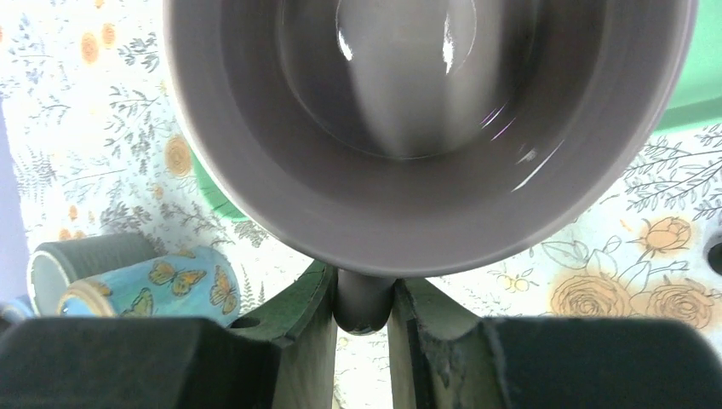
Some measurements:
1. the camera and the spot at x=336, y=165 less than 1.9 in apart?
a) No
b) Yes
a
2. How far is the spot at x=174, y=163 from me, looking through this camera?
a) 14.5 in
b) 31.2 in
a
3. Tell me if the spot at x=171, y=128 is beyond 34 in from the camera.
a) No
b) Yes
a
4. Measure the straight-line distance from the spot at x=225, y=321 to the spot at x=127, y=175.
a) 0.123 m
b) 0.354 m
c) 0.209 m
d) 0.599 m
c
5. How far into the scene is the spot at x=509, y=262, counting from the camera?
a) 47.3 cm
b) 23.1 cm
b
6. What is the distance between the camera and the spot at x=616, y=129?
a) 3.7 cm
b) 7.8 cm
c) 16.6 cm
b
